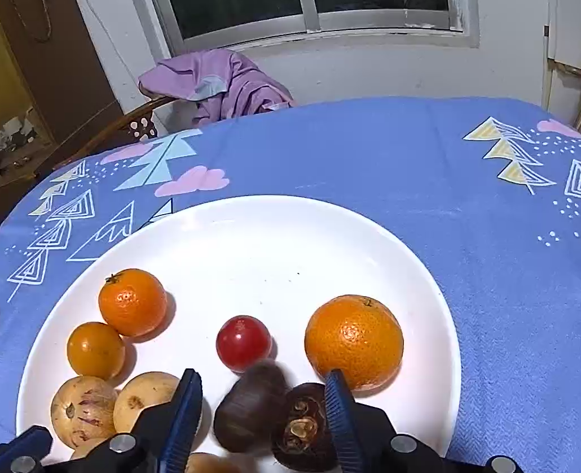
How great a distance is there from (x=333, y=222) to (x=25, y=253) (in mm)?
384

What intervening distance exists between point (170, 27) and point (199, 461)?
58.16 inches

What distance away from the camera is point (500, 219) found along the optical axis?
24.9 centimetres

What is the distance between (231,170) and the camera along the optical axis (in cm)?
36.2

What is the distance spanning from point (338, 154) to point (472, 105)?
0.226 metres

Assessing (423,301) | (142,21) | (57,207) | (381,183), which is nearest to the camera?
(423,301)

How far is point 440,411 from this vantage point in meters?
0.124

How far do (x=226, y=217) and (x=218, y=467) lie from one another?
0.587 feet

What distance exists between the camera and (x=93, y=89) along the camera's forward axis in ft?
3.596

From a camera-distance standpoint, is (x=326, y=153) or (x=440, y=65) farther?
(x=440, y=65)

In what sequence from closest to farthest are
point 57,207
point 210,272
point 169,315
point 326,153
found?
point 169,315, point 210,272, point 326,153, point 57,207

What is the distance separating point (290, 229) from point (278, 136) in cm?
19.3

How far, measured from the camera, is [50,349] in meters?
0.186

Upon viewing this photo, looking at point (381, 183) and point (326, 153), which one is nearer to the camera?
point (381, 183)

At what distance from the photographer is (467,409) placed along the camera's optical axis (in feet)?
0.489

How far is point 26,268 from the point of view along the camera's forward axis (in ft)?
1.063

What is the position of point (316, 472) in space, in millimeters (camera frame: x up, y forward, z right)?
(-107, 133, 14)

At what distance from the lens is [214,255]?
25.2cm

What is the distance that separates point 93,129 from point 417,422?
131.8 cm

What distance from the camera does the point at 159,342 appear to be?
20.6cm

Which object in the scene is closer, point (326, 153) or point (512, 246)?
point (512, 246)

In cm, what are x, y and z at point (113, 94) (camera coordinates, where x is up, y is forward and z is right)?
(60.8, 120.5, -69.6)

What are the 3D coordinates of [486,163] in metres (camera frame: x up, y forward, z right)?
(0.079, 0.306, 0.196)
